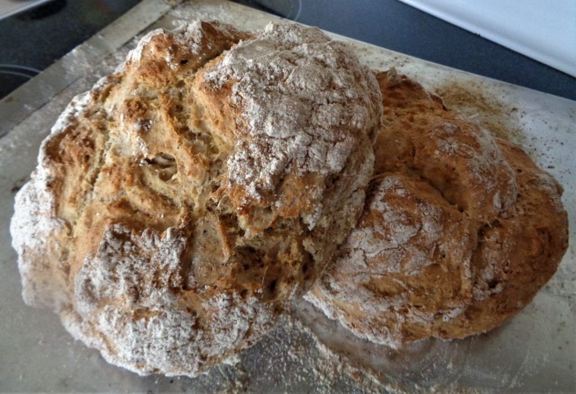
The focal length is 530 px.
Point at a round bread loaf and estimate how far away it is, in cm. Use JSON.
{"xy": [198, 192], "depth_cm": 28.0}
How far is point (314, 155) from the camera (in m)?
0.281
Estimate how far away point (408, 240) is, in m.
0.306
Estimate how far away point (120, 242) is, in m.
0.274
